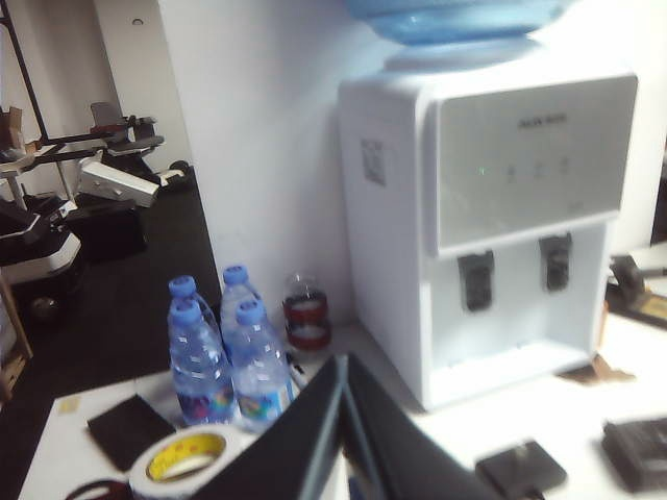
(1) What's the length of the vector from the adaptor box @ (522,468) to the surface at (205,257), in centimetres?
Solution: Approx. 308.1 cm.
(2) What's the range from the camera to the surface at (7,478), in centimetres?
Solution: Approx. 165.6 cm.
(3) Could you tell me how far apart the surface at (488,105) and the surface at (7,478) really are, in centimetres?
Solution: Approx. 202.5 cm.
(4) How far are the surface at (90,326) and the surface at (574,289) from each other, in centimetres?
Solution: Approx. 264.5 cm.
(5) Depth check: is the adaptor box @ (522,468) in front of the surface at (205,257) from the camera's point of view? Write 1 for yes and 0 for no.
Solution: 1
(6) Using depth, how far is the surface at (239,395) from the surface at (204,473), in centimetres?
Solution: Approx. 10.3 cm.
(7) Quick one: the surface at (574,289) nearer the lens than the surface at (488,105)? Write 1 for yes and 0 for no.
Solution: 0
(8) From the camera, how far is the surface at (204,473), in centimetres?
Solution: Approx. 48.3 cm.
